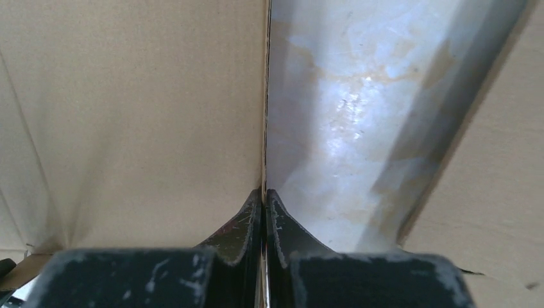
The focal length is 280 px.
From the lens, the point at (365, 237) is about 163 mm away.
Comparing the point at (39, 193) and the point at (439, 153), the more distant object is the point at (39, 193).
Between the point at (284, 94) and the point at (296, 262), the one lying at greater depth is the point at (284, 94).
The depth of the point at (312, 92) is 131 mm.
